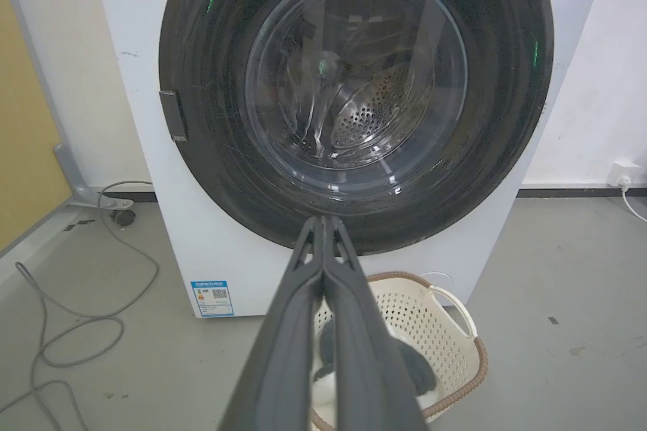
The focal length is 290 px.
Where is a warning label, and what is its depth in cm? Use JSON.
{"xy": [211, 291], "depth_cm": 58.4}
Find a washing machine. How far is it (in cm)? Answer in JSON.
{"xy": [354, 109], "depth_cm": 46.5}
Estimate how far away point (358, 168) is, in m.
0.51
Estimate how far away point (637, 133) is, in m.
1.06
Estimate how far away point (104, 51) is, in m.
0.80
